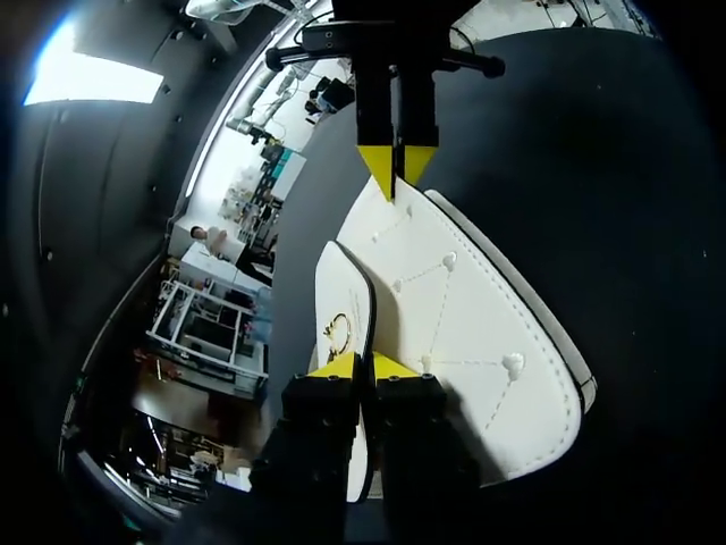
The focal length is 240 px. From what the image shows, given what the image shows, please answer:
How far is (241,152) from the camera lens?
187.69 inches

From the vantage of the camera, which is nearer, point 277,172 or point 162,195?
point 277,172

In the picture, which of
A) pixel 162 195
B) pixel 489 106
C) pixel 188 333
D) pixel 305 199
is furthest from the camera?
pixel 162 195

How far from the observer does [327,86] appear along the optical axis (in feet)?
11.381

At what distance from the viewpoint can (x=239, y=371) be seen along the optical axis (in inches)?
109.44

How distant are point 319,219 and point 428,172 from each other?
1.049 feet

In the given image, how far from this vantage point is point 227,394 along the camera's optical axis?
2.670 m

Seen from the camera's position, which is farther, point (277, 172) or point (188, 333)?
point (188, 333)

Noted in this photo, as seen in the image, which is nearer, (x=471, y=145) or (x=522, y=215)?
(x=522, y=215)

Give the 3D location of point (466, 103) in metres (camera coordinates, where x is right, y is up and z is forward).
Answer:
(0.116, 0.185, 0.202)

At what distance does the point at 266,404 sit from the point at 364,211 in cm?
359.1

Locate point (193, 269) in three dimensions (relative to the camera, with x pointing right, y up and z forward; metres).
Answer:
(-3.271, 0.006, 3.806)

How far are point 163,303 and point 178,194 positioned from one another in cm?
316.2

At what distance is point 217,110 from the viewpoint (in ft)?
12.912

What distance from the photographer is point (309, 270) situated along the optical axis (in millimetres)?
430

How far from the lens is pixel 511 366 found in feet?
0.233

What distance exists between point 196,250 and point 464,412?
5636 mm

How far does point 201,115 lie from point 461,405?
6.377 metres

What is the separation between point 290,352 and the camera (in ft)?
1.190

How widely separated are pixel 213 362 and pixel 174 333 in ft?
2.627

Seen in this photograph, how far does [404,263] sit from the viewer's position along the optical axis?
135mm

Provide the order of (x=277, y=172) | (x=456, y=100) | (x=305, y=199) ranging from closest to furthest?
(x=456, y=100), (x=305, y=199), (x=277, y=172)

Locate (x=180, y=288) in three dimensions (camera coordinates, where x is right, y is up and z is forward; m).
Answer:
(-3.197, -0.334, 3.329)
